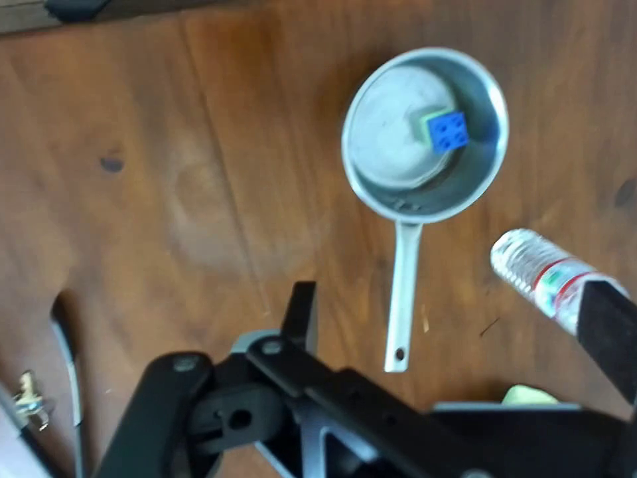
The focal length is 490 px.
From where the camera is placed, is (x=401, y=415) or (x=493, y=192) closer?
(x=401, y=415)

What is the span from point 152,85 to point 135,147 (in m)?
0.058

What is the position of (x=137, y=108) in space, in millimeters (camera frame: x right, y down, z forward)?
(-162, -118, 456)

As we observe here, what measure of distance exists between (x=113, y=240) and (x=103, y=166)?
2.87 inches

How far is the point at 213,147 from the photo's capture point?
478 mm

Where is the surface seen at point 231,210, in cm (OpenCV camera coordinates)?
(-8.7, -2.9, 50.3)

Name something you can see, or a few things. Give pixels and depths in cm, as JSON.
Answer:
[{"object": "saucepan", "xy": [403, 198], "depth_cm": 49.8}, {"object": "towel", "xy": [529, 396], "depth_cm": 65.0}, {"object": "blue block", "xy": [448, 131], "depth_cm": 47.8}]

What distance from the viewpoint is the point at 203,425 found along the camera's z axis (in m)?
0.106

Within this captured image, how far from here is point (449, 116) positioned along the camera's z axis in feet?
1.561

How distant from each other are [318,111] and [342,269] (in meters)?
0.175

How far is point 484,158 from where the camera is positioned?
46.4 centimetres

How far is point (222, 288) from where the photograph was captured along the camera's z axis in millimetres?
532

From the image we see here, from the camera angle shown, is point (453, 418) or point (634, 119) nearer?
point (453, 418)

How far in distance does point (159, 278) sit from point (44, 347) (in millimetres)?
136

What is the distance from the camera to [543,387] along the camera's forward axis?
0.665 metres

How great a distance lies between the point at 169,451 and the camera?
0.085 meters

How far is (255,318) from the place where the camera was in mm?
550

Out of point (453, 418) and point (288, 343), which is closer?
point (453, 418)
